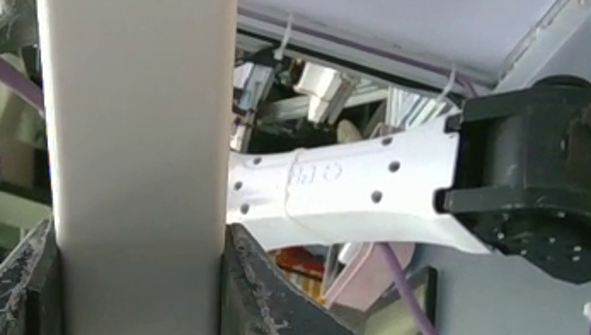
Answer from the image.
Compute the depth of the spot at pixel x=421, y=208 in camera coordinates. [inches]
16.1in
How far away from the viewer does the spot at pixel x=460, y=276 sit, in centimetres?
74.6cm
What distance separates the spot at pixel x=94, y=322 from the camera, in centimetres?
12.6cm
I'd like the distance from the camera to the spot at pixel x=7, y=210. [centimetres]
409.3cm
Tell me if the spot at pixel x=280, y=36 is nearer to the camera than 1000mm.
yes
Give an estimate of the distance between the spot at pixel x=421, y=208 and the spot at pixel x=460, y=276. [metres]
0.357m
